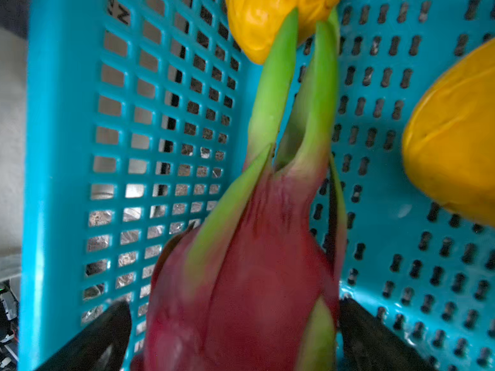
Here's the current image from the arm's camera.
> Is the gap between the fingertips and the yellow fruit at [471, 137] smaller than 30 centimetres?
yes
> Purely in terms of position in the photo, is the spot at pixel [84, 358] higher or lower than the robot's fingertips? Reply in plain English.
The spot at pixel [84, 358] is lower in the photo.
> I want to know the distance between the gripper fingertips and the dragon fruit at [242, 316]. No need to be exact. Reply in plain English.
Measured from the fingertips, the dragon fruit at [242, 316] is 3 centimetres away.
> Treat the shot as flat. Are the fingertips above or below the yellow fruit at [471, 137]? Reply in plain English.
In the shot, the fingertips are below the yellow fruit at [471, 137].
